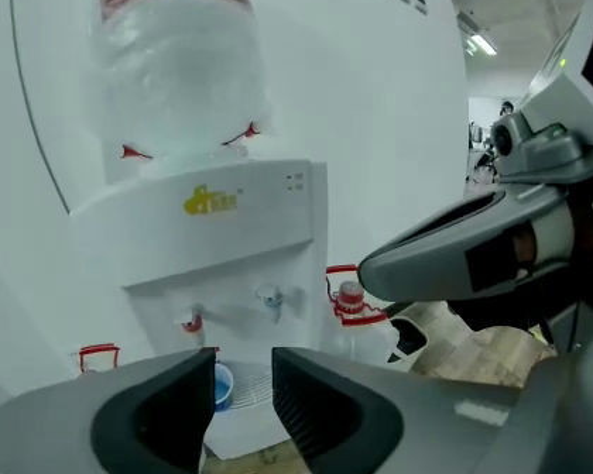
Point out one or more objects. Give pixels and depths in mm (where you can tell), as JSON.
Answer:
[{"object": "white water dispenser", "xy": [237, 208]}, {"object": "red-levered tap", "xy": [195, 320], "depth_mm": 225}]

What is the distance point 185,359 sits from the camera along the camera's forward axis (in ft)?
0.23

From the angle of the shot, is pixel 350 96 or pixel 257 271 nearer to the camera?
pixel 257 271

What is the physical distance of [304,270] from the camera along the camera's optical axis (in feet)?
1.04

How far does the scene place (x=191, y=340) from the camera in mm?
232

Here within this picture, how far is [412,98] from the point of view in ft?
2.30

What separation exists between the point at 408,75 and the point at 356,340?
886mm

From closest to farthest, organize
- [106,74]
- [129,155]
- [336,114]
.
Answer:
[106,74] < [129,155] < [336,114]

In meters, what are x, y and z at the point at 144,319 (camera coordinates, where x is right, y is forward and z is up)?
(-0.185, 0.209, -0.105)

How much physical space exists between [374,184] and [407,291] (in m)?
0.66

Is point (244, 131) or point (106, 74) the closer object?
point (106, 74)

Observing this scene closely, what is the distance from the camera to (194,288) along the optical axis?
0.26 meters

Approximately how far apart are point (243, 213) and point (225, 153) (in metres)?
0.11

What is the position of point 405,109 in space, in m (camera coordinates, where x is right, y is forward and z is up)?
(0.405, 0.695, 0.445)

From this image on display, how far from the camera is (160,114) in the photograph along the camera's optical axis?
7.95 inches

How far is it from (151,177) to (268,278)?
211 millimetres

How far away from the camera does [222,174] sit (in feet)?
0.65

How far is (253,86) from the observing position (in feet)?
0.87
